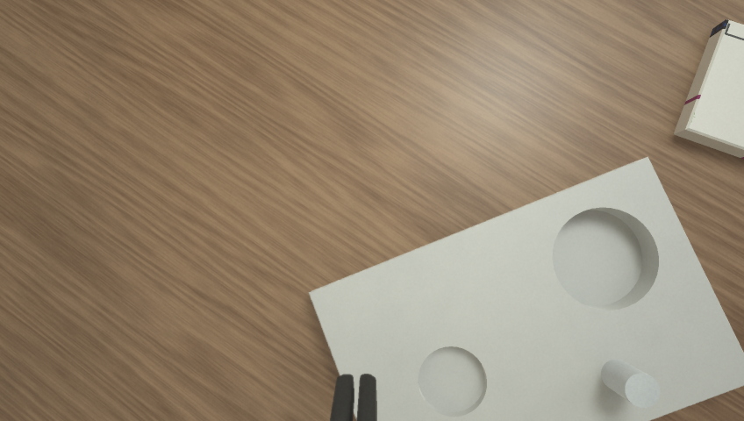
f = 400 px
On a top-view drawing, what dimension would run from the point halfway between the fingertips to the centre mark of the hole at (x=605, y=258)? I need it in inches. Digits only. 4.2
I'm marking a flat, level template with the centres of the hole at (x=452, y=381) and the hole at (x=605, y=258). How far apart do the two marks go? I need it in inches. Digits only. 3.3
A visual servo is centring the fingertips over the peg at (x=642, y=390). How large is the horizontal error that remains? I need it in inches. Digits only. 4.1
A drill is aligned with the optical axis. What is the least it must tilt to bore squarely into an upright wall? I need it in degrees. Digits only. 83
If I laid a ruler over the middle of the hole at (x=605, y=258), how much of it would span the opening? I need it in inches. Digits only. 1.7
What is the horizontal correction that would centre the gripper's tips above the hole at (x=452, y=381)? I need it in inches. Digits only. 1.5
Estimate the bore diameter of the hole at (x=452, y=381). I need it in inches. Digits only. 1.2
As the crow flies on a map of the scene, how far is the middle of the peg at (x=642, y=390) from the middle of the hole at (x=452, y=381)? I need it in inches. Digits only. 2.7
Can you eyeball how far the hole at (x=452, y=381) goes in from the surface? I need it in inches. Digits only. 0.2
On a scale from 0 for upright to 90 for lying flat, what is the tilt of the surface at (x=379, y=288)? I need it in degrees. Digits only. 90
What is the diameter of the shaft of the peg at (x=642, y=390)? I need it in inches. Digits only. 0.5
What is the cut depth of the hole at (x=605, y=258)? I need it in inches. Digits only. 0.5
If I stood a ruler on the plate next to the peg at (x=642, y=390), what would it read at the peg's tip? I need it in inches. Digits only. 0.7
